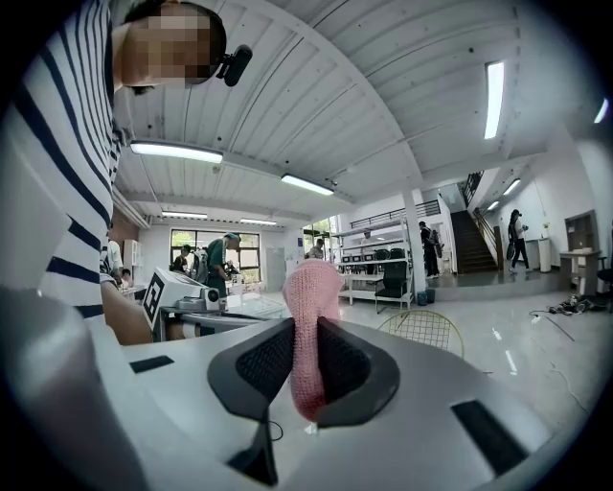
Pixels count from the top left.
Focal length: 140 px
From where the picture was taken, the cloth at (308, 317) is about 0.1 metres away.
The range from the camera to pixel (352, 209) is 4.1 metres.
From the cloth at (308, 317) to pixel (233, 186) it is 3.5 metres.
